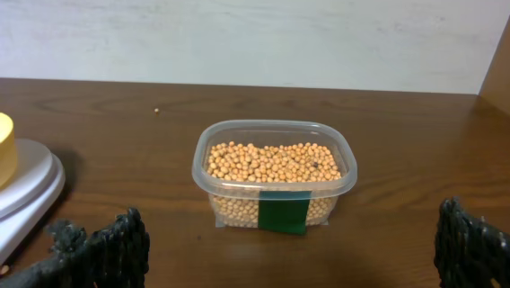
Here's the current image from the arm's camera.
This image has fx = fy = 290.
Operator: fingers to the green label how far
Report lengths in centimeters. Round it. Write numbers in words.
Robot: Eighteen centimetres.
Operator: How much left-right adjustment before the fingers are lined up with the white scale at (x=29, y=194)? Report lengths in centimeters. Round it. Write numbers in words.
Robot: Left twenty-four centimetres.
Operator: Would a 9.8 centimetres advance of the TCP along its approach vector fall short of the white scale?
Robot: Yes.
